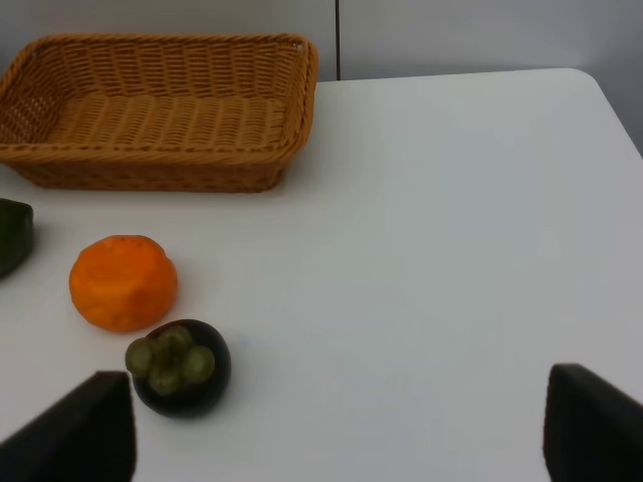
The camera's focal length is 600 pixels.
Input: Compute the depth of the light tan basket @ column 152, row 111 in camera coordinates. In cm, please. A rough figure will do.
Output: Around 65 centimeters.
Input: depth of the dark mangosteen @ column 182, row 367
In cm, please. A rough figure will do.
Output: Around 38 centimeters.
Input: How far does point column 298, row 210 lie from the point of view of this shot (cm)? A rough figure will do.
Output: Around 54 centimeters.
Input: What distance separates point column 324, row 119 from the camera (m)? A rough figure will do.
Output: Around 0.63 meters.
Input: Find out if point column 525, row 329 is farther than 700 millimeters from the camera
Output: Nope.
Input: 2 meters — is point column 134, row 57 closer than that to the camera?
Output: Yep.
